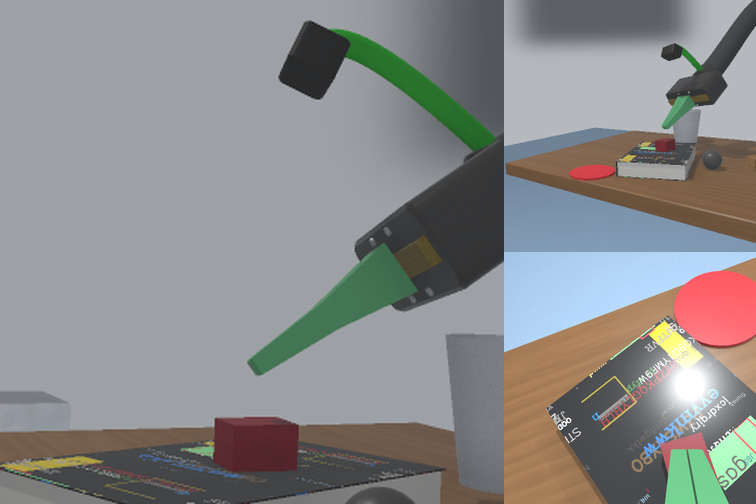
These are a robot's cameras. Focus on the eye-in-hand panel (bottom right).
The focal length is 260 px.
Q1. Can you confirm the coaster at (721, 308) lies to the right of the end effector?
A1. yes

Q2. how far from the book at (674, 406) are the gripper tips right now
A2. 6.7 centimeters

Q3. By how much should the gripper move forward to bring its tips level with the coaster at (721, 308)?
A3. 16.5 centimeters

